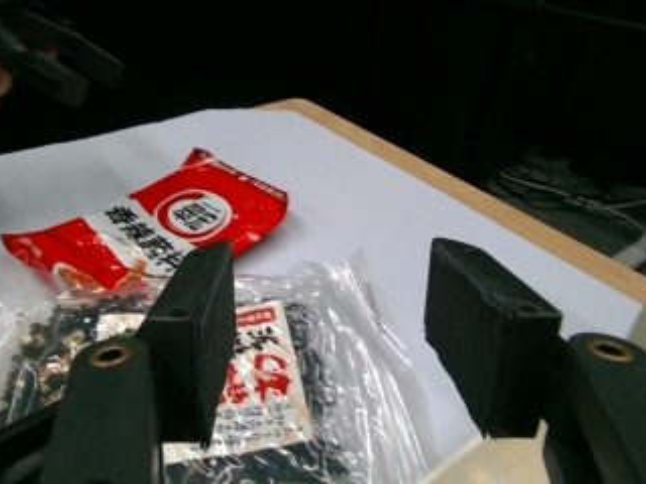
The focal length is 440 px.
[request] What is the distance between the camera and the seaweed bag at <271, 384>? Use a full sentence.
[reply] Measured from the camera, the seaweed bag at <271, 384> is 260 millimetres away.
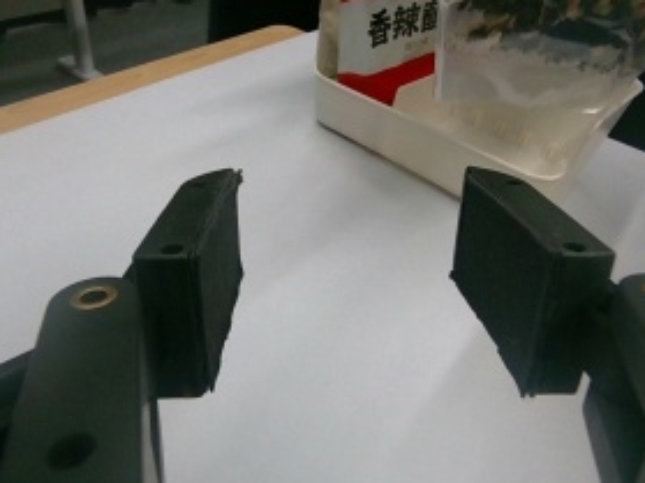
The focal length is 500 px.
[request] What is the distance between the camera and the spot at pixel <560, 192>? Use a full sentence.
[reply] Measured from the camera, the spot at pixel <560, 192> is 390 millimetres away.
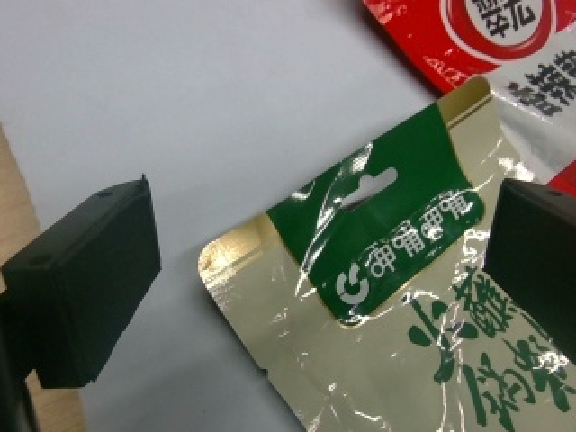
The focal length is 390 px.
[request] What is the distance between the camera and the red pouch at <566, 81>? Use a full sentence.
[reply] Measured from the camera, the red pouch at <566, 81> is 199 millimetres away.
